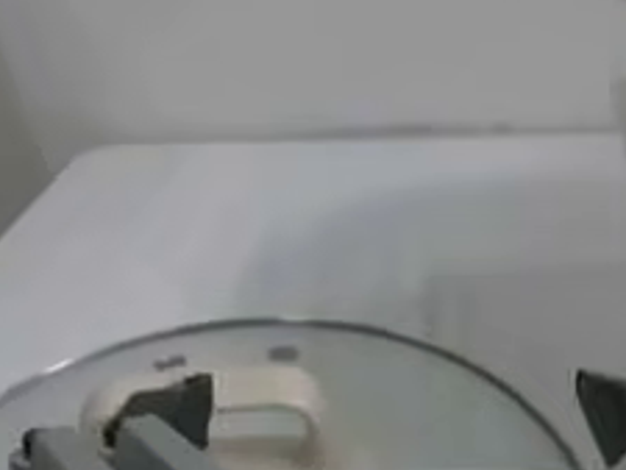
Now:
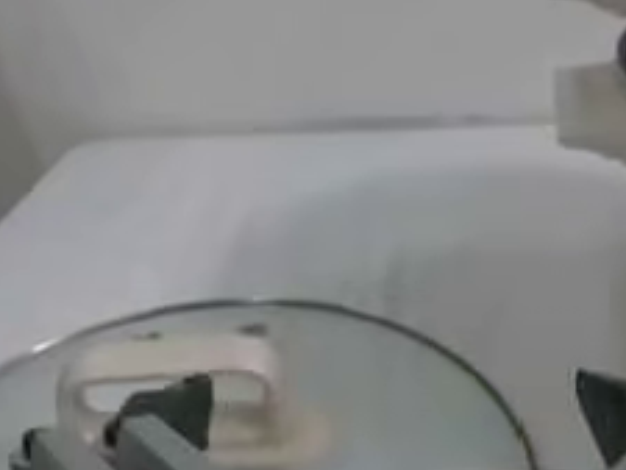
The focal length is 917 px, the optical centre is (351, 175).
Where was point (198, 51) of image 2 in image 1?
[215, 53]
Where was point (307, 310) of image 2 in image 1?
[339, 330]
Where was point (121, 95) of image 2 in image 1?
[132, 98]
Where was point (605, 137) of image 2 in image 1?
out of view
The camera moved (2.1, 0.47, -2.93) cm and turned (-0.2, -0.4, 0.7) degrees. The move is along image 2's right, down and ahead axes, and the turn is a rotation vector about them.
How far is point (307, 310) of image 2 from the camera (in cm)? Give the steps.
Match in image 1: (339, 330)
Lens distortion: small
Without the rotation = (339, 330) rotated by (0.2, 0.4, -0.7) degrees = (347, 327)
Disparity in x = 347 - 307 = 40 px
Pixels from centre = 347 - 351 = -4 px
Depth = (focal length * move right - pixels from centre * move ahead) / disparity = (917 * 2.1 - (-4) * (-2.93)) / 40 = (1925.7 - 11.72) / 40 = 1913.98 / 40 = 47.8 cm
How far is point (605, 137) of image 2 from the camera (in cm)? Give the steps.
Match in image 1: out of view, so can't triangulate
Depth: about 36.1 cm
